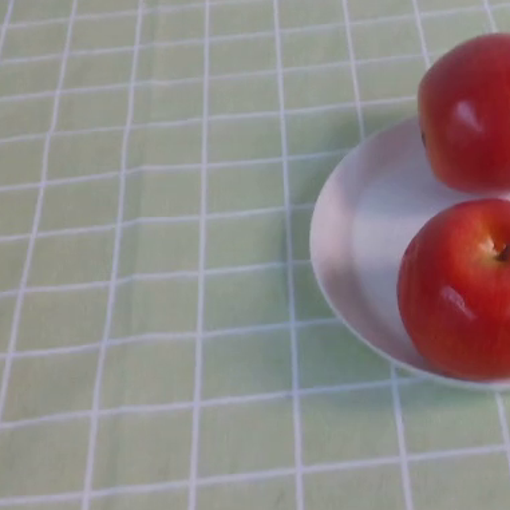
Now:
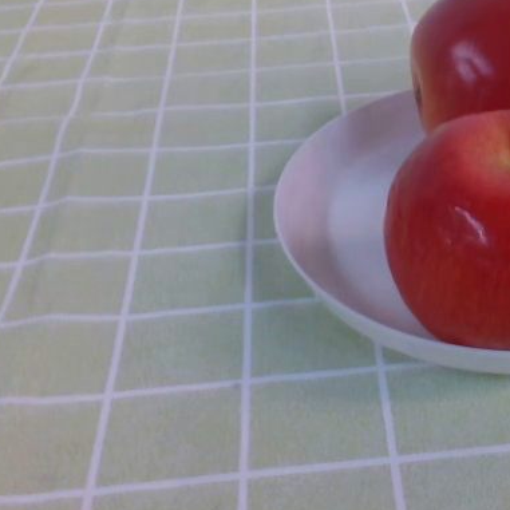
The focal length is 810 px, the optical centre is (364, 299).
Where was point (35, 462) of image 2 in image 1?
[152, 458]
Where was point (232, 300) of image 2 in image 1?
[279, 319]
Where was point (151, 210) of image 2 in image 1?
[208, 230]
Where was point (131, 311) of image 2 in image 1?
[204, 329]
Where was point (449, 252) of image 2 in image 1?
[442, 326]
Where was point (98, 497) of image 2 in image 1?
[199, 486]
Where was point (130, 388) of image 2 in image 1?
[211, 398]
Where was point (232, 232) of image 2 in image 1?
[274, 252]
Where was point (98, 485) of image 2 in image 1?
[198, 476]
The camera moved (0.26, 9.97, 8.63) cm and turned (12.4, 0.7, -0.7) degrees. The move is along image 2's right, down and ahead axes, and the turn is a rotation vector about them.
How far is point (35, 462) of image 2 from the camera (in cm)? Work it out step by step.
Same point in image 1: (152, 458)
Lens distortion: small
With the camera's turn undone = (152, 458) rotated by (-12.4, -0.7, 0.7) degrees = (123, 649)
Disparity in y = 649 - 462 = 187 px
Pixels from centre = 649 - 299 = 350 px
Depth = (focal length × move down - pixels from centre × move ahead) / disparity = (810 × 9.97 - 350 × 8.63) / 187 = (8075.7 - 3020.5) / 187 = 5055.2 / 187 = 27.0 cm
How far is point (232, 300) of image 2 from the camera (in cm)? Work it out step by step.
Same point in image 1: (279, 319)
Lens distortion: small
With the camera's turn undone = (279, 319) rotated by (-12.4, -0.7, 0.7) degrees = (265, 497)
Disparity in y = 497 - 300 = 197 px
Pixels from centre = 497 - 299 = 198 px
Depth = (focal length × move down - pixels from centre × move ahead) / disparity = (810 × 9.97 - 198 × 8.63) / 197 = (8075.7 - 1708.74) / 197 = 6366.96 / 197 = 32.3 cm
